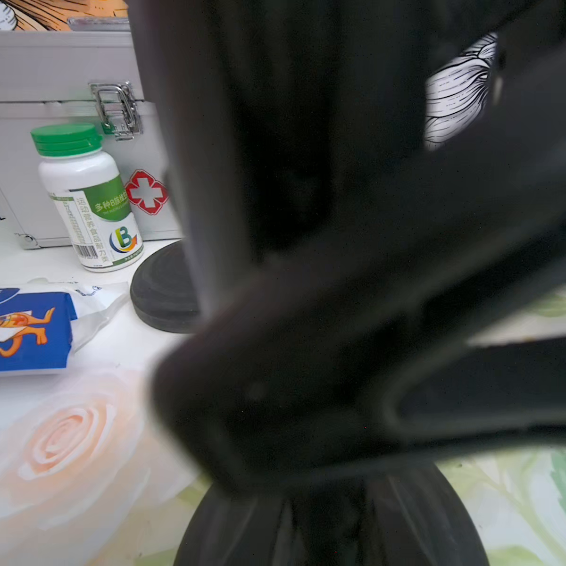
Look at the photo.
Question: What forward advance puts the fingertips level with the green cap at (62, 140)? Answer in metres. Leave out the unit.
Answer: 0.187

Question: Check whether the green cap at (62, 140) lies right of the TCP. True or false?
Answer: false

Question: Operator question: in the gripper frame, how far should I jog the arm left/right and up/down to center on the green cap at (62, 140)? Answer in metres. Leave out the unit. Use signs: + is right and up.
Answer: (-0.197, 0.065)

